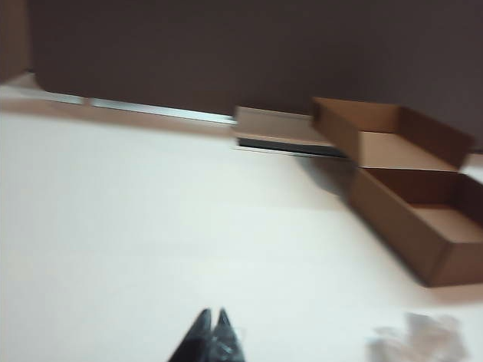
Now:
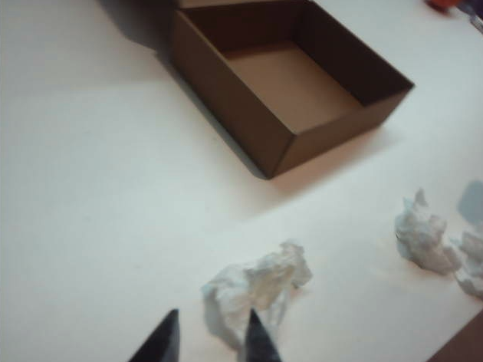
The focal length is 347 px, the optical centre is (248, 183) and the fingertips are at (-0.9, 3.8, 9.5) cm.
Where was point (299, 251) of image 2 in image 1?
[455, 324]
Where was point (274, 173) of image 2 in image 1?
[434, 281]
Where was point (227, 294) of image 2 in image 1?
[390, 341]
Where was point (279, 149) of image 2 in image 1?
[435, 253]
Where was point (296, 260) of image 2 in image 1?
[451, 328]
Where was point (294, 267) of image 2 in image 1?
[449, 333]
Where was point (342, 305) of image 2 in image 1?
out of view
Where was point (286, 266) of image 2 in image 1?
[441, 328]
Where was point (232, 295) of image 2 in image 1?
[394, 342]
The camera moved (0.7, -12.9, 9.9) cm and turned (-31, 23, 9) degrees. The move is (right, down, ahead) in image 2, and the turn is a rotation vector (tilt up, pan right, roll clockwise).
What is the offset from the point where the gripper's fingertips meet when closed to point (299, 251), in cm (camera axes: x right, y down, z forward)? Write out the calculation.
Same point in image 1: (455, 324)
Lens distortion: small
With the camera's turn undone = (455, 324) rotated by (31, -23, -9) degrees = (291, 104)
Shift in y = 104 - 251 = -147 px
Pixels from centre = 104 - 183 = -79 px
Depth = (focal length * move down - pixels from centre * move ahead) / shift = (347 * (-12.9) - (-79) * 9.9) / (-147) = (-4476.3 - (-782.1)) / (-147) = -3694.2 / (-147) = 25.1 cm
Right of the camera = (x - centre x) * depth / focal length = (299 - 248) * 25.1 / 347 = 3.7 cm
Down from the camera = (y - centre y) * depth / focal length = (251 - 183) * 25.1 / 347 = 4.9 cm
Offset = (right, down, depth) - fingertips = (3.7, 4.9, 25.1) - (-0.9, 3.8, 9.5) = (4.6, 1.1, 15.6) cm
Would closing now pinch that exact spot? no
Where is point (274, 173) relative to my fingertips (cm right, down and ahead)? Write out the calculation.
Same point in image 1: (434, 281)
Lens distortion: small
With the camera's turn undone = (434, 281) rotated by (31, -23, -9) degrees = (276, 69)
Shift in y = 69 - 173 = -104 px
Pixels from centre = 69 - 183 = -114 px
Depth = (focal length * move down - pixels from centre * move ahead) / shift = (347 * (-12.9) - (-114) * 9.9) / (-104) = (-4476.3 - (-1128.6)) / (-104) = -3347.7 / (-104) = 32.2 cm
Right of the camera = (x - centre x) * depth / focal length = (274 - 248) * 32.2 / 347 = 2.4 cm
Down from the camera = (y - centre y) * depth / focal length = (173 - 183) * 32.2 / 347 = -0.9 cm
Offset = (right, down, depth) - fingertips = (2.4, -0.9, 32.2) - (-0.9, 3.8, 9.5) = (3.3, -4.7, 22.7) cm
Would closing now pinch that exact spot? no
